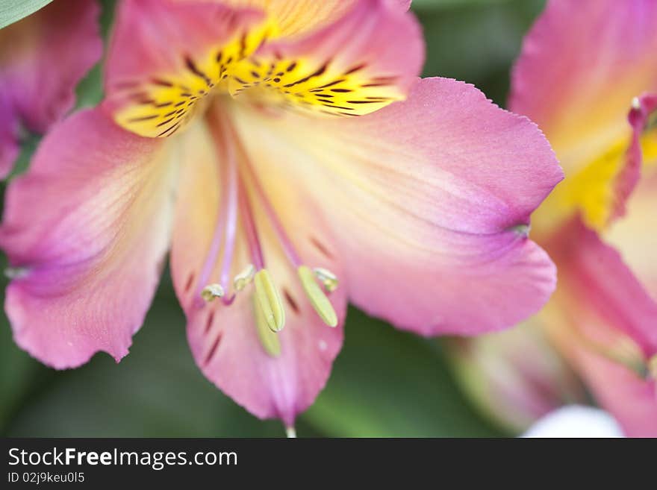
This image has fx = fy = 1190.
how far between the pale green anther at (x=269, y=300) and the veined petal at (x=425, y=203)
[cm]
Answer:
It's about 2.3 cm.
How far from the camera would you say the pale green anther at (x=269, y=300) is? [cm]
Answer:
About 14.7 cm.
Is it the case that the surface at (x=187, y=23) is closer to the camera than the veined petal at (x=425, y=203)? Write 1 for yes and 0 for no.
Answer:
1
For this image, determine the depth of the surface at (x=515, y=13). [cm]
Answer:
Close to 19.0 cm.
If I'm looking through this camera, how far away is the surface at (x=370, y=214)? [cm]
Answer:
Roughly 15.3 cm.
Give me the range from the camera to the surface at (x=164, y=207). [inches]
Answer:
The surface at (x=164, y=207) sits about 5.9 in away.
